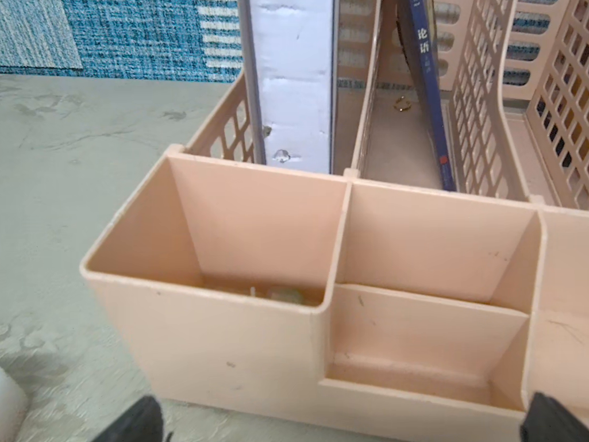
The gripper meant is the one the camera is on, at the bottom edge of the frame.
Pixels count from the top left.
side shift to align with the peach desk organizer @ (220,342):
5 centimetres left
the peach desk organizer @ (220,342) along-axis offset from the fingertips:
4 centimetres
